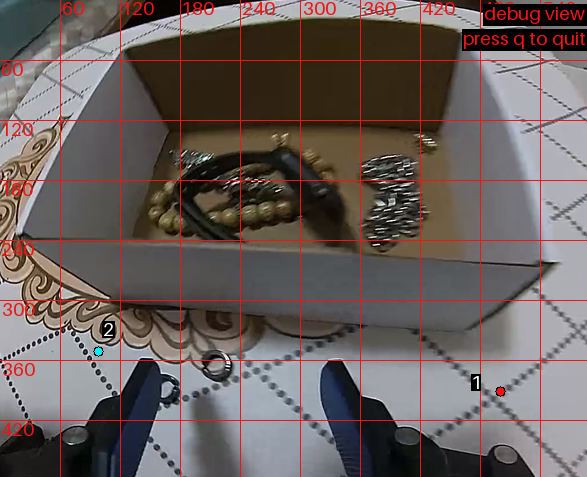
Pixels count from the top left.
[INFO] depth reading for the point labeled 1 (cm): 13
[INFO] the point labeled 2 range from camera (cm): 15
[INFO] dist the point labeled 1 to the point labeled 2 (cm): 19
